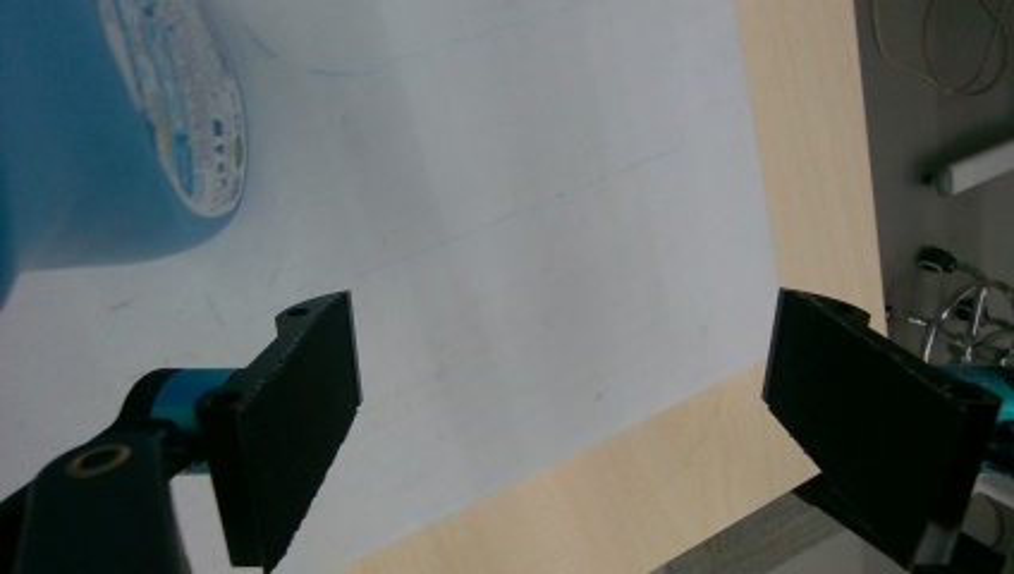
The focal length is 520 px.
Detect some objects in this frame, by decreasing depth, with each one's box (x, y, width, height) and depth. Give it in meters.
white power strip: [933, 141, 81, 55]; 1.160 m
white paper sheet: [0, 0, 775, 572]; 0.231 m

